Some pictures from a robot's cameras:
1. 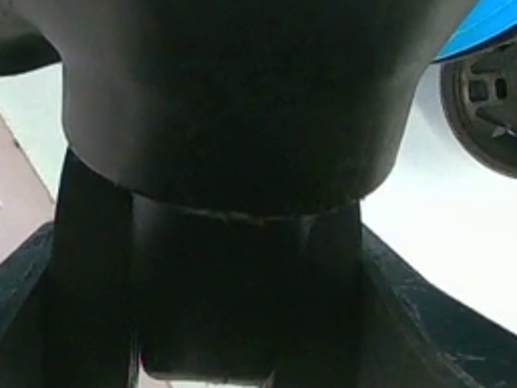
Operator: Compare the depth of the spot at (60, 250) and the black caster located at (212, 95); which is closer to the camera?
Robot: the black caster located at (212, 95)
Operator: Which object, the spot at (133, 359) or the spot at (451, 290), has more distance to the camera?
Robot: the spot at (451, 290)
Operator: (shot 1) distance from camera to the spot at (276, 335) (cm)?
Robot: about 11.3 cm
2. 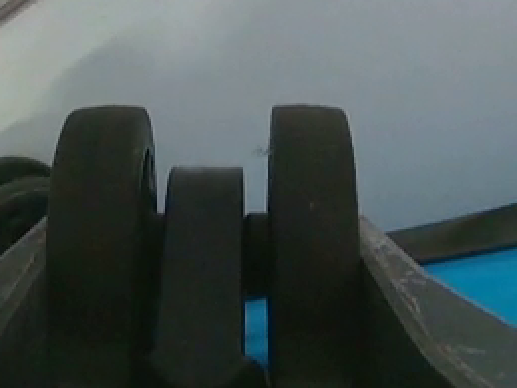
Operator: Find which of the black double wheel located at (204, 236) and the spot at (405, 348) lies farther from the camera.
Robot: the black double wheel located at (204, 236)
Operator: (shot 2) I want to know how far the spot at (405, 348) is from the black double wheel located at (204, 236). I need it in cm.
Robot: about 5.1 cm
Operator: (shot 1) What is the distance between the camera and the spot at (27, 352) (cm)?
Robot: about 9.5 cm
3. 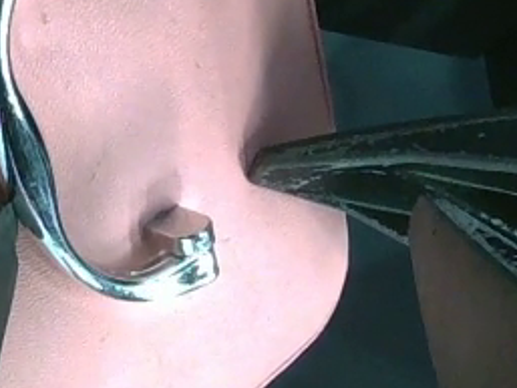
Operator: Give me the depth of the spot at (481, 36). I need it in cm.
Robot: about 23.5 cm
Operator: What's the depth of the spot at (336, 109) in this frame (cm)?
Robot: about 37.7 cm
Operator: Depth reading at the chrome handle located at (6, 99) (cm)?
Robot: about 13.7 cm
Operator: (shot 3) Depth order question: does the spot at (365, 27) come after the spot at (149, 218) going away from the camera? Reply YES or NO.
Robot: YES
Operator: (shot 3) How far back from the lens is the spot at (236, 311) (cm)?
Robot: about 20.2 cm
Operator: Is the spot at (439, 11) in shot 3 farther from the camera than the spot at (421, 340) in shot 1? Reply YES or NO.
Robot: YES
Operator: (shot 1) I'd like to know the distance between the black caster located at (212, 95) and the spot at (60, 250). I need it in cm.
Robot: about 3.9 cm
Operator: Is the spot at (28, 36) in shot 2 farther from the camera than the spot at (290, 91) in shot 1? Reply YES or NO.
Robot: YES
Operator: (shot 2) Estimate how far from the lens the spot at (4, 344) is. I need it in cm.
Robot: about 8.6 cm
